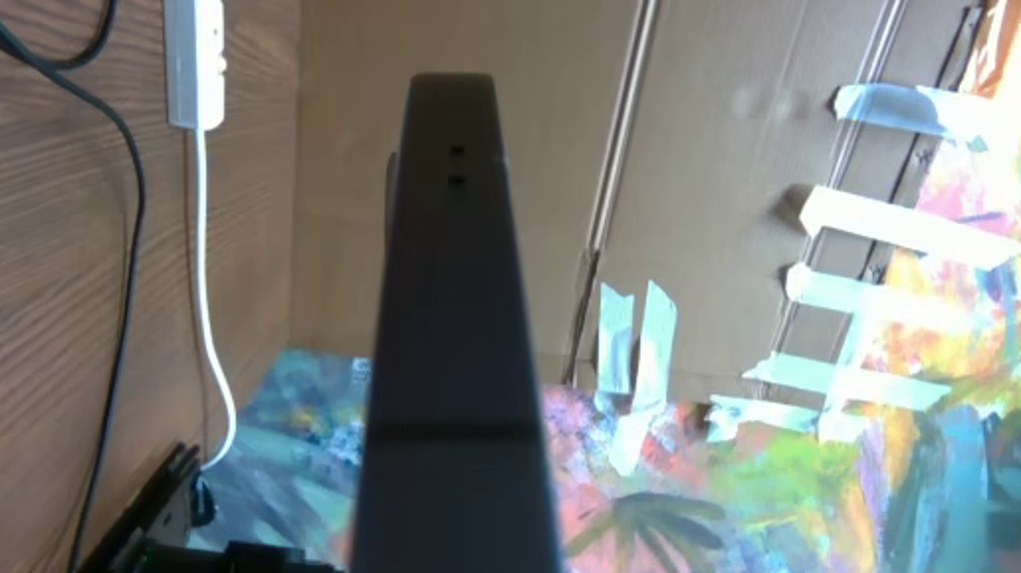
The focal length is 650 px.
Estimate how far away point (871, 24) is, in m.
0.800
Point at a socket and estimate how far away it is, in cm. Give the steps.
Location: (203, 24)
Edges: (166, 62), (222, 60)
Size in pixels = sqrt((222 - 166)^2 + (62 - 60)^2) = 56 px
True size: about 4.2 cm
Depth = focal length * true size / size in pixels = 650 * 4.2 / 56 = 48.8 cm
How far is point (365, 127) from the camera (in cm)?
86.5
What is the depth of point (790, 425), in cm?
101.4
